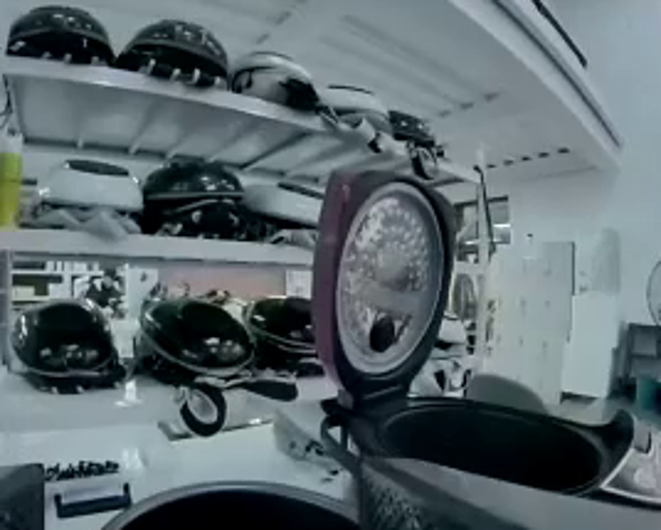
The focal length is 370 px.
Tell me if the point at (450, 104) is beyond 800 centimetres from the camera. nope
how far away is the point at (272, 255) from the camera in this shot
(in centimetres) 105.4 centimetres
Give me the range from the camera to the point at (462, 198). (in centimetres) 592.1 centimetres
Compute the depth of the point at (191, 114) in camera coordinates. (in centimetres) 102.1 centimetres
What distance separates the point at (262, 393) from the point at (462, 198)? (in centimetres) 557.9 centimetres
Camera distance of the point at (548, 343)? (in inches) 167.2 inches
